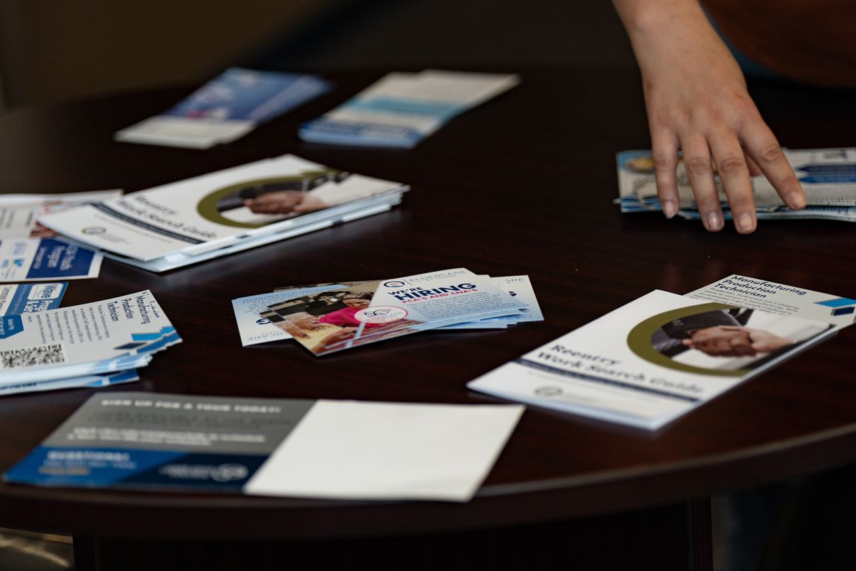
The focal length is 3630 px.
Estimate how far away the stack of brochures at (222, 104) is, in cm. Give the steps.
Edge pixels: (115, 139), (328, 85)
True size ≈ 22.0 cm
Size in the image = sqrt((328 - 115)^2 + (139 - 85)^2) = 220 px
Distance from the camera = focal length * true size / size in the image = 3630 * 22.0 / 220 = 363.0 cm
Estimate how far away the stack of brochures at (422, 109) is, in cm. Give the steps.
Edge pixels: (298, 134), (518, 79)
True size ≈ 21.9 cm
Size in the image = sqrt((518 - 298)^2 + (134 - 79)^2) = 227 px
Distance from the camera = focal length * true size / size in the image = 3630 * 21.9 / 227 = 350.2 cm
